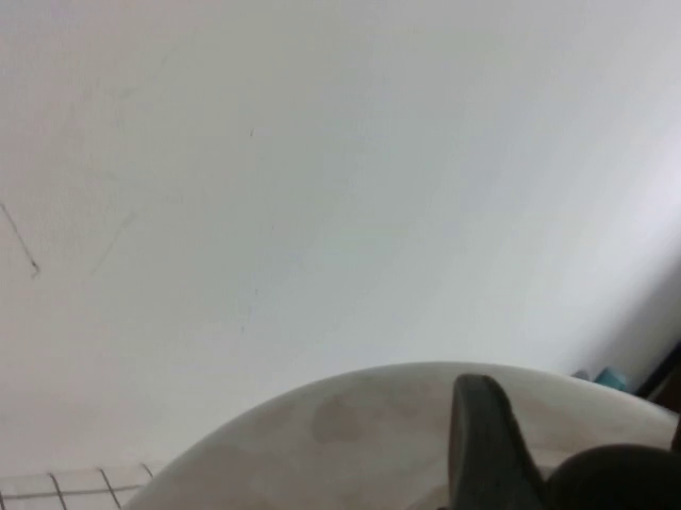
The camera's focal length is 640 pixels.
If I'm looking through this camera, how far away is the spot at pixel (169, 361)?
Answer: about 0.542m
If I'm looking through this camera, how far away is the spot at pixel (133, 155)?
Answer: about 0.413m
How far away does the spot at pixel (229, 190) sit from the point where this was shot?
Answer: about 0.466m
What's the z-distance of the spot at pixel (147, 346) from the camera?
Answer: about 0.518m
